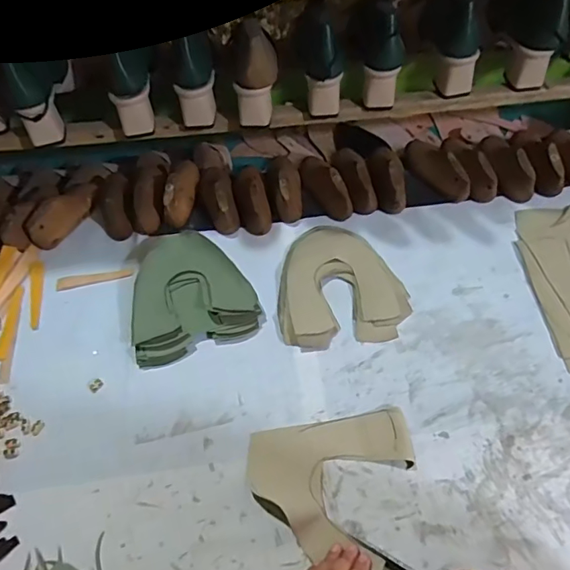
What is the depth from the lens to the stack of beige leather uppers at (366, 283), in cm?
69.9
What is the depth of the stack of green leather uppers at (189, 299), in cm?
69.6
